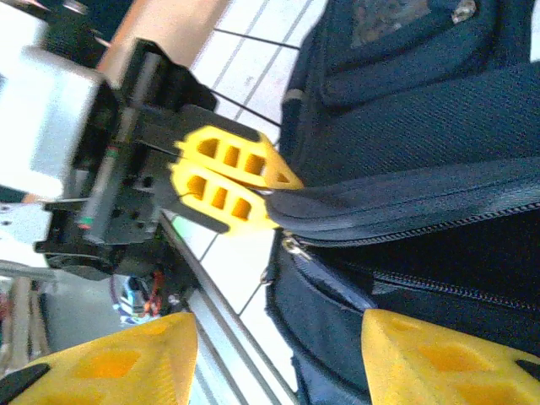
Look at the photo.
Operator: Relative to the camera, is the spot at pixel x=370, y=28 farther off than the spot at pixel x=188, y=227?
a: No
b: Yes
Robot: a
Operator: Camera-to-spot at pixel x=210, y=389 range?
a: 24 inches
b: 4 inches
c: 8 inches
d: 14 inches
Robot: d
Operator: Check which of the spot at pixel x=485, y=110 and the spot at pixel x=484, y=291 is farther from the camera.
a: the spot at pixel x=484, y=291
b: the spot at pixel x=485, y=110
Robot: b
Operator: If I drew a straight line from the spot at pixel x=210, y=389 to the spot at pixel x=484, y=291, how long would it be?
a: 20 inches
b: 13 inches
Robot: b
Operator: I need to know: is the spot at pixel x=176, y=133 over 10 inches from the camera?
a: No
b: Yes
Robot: a
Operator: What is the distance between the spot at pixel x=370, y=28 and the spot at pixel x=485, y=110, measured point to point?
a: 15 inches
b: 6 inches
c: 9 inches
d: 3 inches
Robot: b
